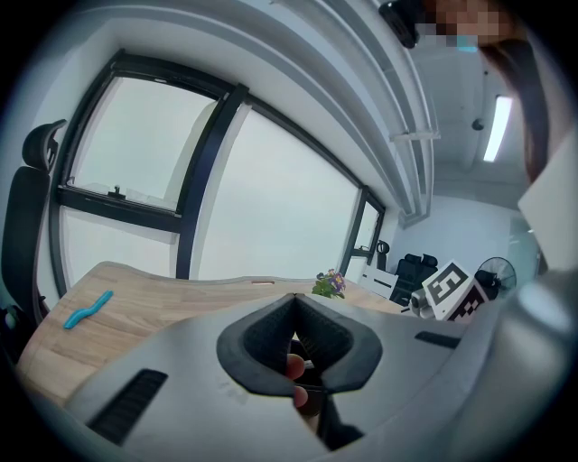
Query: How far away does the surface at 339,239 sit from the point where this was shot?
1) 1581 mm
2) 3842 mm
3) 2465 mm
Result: 1) 1581 mm
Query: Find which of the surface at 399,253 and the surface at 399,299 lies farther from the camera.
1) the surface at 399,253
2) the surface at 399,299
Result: 1) the surface at 399,253
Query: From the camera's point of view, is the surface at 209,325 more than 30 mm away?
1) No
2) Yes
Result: 2) Yes
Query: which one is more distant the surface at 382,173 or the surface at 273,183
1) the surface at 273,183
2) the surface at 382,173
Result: 2) the surface at 382,173
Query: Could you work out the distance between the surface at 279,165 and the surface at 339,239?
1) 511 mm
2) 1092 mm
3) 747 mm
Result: 2) 1092 mm
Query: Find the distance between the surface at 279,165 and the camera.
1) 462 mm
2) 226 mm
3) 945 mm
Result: 3) 945 mm
